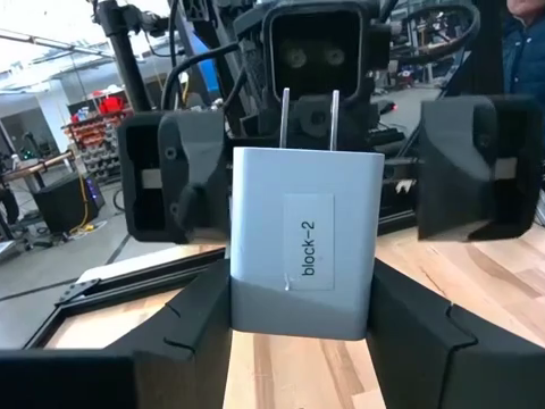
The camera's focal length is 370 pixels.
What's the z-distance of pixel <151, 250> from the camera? 318.8 cm
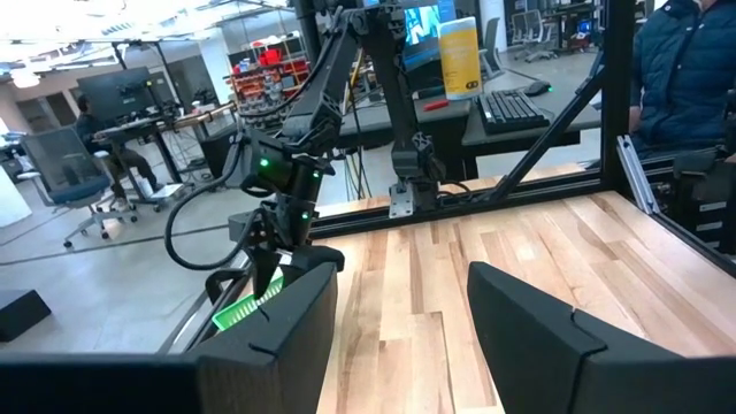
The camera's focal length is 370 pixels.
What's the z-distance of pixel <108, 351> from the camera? 213.5 cm
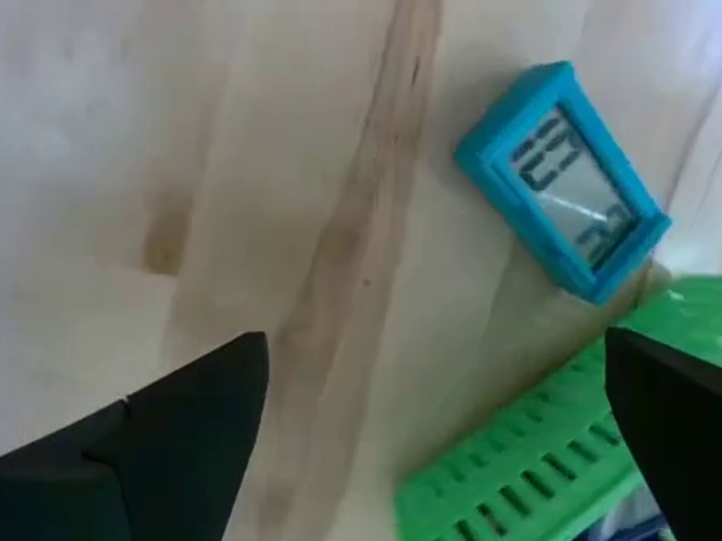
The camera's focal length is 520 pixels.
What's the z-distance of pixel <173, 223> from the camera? 13.1 cm
